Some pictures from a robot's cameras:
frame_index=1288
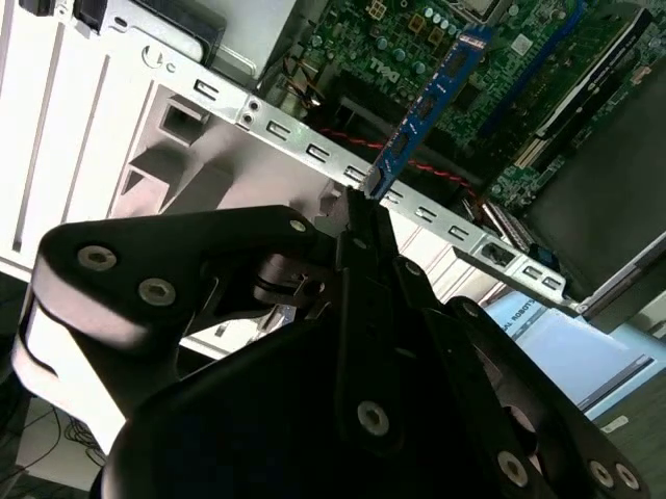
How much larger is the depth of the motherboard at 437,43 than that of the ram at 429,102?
0.160m.

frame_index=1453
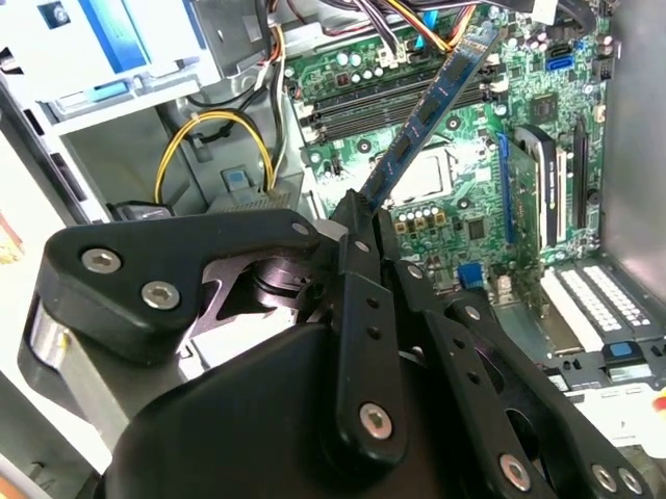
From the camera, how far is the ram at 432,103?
0.153m.

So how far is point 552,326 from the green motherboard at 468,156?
0.159m.

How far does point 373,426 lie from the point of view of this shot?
0.064m.

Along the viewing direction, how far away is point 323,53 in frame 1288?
0.324m.

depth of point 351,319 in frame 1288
0.086m.

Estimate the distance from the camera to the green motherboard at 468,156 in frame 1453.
0.352m.

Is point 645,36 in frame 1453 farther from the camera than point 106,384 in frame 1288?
Yes.

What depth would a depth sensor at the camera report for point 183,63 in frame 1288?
0.186m.

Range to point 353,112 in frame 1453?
0.333m.

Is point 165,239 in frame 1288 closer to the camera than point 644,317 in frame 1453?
Yes.

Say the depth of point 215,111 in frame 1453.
0.297m.

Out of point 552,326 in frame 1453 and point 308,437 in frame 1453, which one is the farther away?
Point 552,326 in frame 1453.

